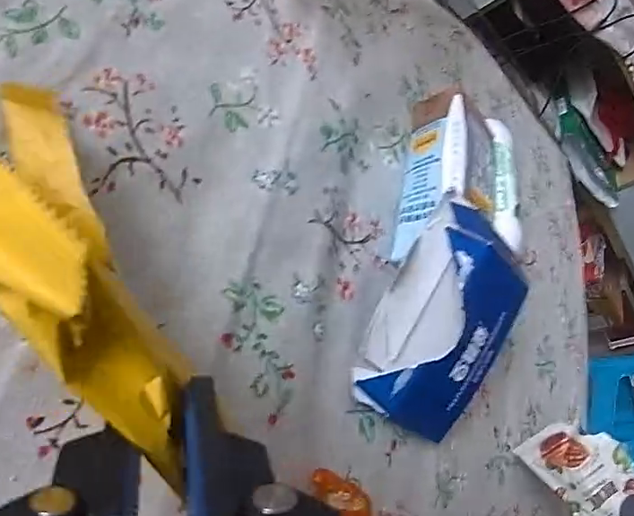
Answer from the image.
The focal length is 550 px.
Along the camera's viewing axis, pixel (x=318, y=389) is 21.6 centimetres out.
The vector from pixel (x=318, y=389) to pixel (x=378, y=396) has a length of 3.3 centimetres.
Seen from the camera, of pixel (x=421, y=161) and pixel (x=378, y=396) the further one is pixel (x=421, y=161).
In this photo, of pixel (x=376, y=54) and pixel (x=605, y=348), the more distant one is pixel (x=605, y=348).
